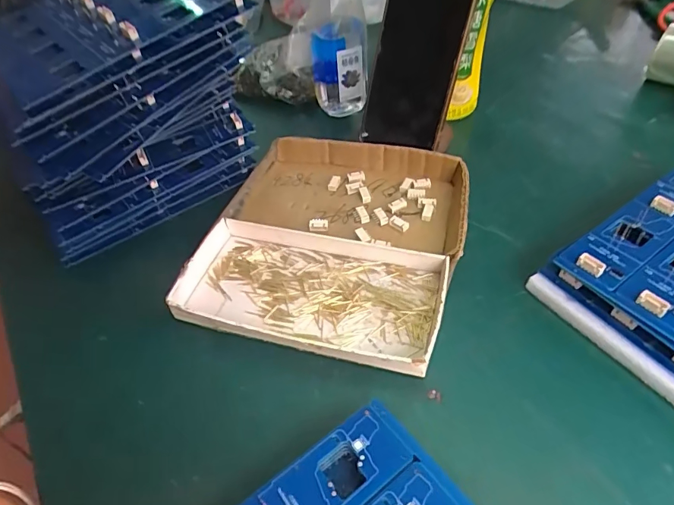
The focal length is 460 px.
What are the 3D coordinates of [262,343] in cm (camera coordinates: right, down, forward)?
(-5.3, 6.6, 32.9)

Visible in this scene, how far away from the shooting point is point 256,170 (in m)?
0.46

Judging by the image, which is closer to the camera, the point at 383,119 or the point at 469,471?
the point at 469,471

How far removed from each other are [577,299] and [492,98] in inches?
11.80

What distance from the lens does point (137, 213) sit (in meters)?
0.41

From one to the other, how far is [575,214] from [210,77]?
346 mm

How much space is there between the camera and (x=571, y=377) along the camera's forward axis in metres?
0.29

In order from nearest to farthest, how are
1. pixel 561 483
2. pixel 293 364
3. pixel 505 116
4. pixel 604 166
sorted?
pixel 561 483, pixel 293 364, pixel 604 166, pixel 505 116

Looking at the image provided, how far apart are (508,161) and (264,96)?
348 millimetres

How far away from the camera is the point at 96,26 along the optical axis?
35.7 centimetres

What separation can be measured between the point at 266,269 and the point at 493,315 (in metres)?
0.18

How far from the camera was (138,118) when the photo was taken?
369mm

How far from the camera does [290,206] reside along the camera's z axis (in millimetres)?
421

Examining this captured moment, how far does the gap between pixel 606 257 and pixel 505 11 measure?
0.51 meters

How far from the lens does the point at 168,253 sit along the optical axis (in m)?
0.42

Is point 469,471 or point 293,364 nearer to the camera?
point 469,471

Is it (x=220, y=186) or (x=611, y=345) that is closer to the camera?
(x=611, y=345)

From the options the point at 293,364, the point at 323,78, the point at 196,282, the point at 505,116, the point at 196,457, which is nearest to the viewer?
the point at 196,457

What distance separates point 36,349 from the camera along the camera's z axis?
328 millimetres

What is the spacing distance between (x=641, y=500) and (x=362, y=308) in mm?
193

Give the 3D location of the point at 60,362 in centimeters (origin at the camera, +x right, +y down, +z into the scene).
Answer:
(-19.6, 7.8, 32.4)

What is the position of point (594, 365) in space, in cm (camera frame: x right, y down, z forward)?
(16.7, 7.3, 29.7)

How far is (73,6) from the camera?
377 mm
